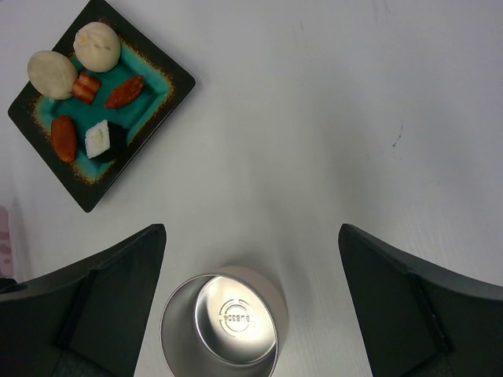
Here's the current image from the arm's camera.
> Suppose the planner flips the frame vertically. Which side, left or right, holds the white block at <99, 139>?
left
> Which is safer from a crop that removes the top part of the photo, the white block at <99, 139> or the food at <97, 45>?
the white block
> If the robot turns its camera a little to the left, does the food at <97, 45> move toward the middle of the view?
yes
